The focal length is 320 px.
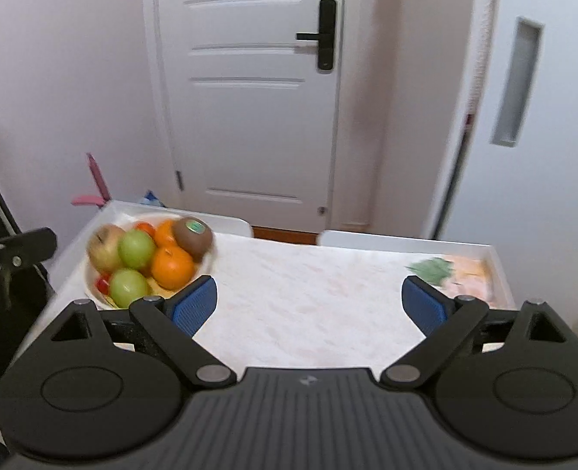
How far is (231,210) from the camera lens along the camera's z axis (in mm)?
1634

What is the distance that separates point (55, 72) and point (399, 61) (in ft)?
3.530

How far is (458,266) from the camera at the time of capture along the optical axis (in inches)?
17.29

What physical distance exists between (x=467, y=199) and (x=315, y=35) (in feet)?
2.823

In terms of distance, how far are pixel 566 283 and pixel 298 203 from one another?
118.5 centimetres

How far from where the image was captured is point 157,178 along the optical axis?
1.456 metres

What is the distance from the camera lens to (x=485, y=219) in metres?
0.485

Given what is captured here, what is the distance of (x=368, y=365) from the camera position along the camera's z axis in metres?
0.343

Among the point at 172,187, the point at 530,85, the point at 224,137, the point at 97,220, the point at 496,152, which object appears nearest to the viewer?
the point at 530,85

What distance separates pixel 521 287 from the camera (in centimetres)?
58.8

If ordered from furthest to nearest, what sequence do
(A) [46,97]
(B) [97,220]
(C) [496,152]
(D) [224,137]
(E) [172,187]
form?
(E) [172,187]
(D) [224,137]
(A) [46,97]
(B) [97,220]
(C) [496,152]

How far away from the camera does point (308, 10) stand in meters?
0.948

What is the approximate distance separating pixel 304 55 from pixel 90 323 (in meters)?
1.213

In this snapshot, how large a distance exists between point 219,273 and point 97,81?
0.941 metres

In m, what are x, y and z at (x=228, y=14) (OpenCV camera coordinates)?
(-0.245, -0.828, 1.001)

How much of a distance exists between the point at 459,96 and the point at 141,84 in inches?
49.66

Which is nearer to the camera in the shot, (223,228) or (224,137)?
(223,228)

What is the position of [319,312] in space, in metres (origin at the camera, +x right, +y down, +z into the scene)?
(0.038, 0.100, 0.403)

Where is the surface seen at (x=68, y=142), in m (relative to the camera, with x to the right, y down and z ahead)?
(-0.730, -0.281, 0.843)

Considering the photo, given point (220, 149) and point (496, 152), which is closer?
point (496, 152)

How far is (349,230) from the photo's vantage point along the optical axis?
1583mm

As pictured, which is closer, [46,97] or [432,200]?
[432,200]

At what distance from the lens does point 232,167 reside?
1456 mm
